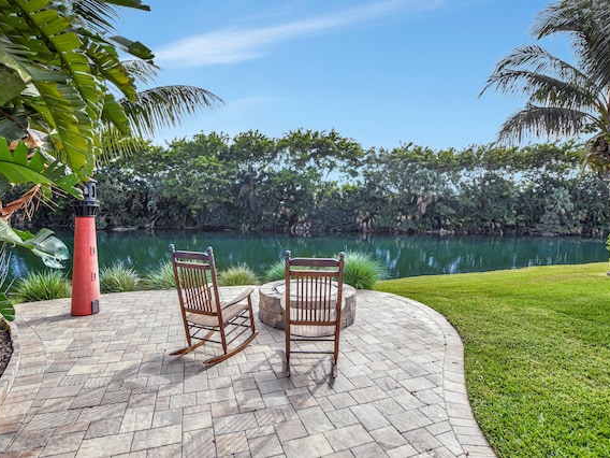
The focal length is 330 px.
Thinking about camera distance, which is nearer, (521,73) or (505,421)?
(505,421)

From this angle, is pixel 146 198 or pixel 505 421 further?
pixel 146 198

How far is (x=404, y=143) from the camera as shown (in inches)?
1105

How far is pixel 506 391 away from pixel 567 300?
3.52 metres

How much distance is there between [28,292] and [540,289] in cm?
903

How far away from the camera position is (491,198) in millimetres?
26874

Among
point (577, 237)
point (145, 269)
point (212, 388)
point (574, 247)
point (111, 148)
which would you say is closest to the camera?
point (212, 388)

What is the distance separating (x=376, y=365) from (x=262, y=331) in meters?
1.49

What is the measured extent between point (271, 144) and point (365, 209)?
9831 millimetres

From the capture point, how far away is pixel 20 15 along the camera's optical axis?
6.55 ft

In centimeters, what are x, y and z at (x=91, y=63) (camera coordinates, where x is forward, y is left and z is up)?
(253, 161, 125)

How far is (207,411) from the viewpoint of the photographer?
7.62 ft

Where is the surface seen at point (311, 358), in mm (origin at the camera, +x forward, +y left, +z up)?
(3207, -72, -1271)

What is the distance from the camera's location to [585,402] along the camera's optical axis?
2.37 m

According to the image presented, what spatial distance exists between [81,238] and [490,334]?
17.0ft

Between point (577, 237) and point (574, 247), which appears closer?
point (574, 247)

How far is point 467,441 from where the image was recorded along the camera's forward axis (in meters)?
2.02

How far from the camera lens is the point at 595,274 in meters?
7.48

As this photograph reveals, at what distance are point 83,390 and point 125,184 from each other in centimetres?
2793

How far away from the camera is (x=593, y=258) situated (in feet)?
54.4

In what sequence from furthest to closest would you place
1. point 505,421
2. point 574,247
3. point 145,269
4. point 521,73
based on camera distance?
point 574,247
point 145,269
point 521,73
point 505,421

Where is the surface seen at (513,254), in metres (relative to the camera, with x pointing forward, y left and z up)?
(18.62, -12.17, -1.46)

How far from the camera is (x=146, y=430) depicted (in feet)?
6.94
